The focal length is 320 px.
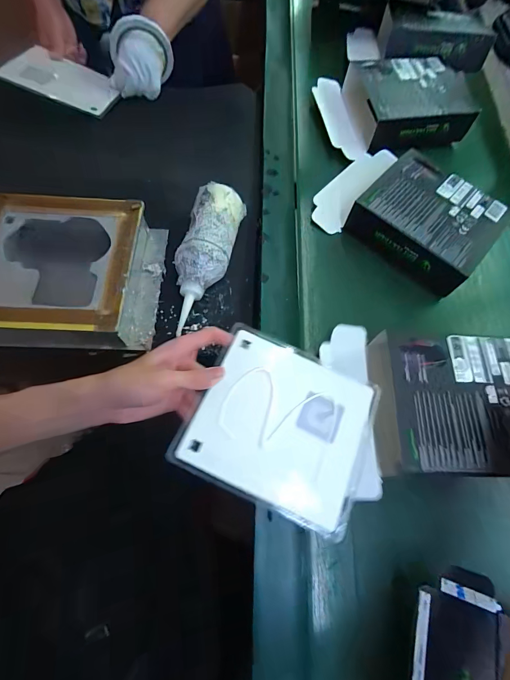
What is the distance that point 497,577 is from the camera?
1.081 ft

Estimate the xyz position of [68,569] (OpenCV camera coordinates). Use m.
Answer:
(-0.215, 0.266, 0.366)

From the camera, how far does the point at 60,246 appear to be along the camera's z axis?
0.489 meters

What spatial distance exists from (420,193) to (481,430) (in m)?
0.325

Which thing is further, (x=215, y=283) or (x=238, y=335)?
(x=215, y=283)

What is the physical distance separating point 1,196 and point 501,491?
730mm

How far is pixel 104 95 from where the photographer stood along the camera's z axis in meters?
0.558

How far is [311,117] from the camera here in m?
0.603

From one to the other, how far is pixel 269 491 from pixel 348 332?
22.1 cm

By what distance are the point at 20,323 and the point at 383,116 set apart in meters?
0.595

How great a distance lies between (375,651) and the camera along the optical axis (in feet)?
1.109

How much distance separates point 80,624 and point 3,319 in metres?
0.341

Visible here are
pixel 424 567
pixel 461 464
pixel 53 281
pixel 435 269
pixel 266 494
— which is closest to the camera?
pixel 266 494

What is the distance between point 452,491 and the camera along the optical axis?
391 mm

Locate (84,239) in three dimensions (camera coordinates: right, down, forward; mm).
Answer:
(-262, -154, 485)

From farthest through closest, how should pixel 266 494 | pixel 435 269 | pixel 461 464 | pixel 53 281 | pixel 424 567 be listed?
pixel 53 281, pixel 435 269, pixel 424 567, pixel 461 464, pixel 266 494

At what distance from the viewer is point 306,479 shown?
0.956 feet

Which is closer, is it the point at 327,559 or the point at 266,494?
the point at 266,494

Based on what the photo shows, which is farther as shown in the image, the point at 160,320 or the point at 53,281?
the point at 53,281

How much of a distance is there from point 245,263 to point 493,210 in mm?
359

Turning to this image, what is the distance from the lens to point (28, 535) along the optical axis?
0.373 meters

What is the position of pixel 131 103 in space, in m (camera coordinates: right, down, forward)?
(-0.227, -0.435, 0.582)

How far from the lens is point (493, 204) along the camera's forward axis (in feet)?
1.465
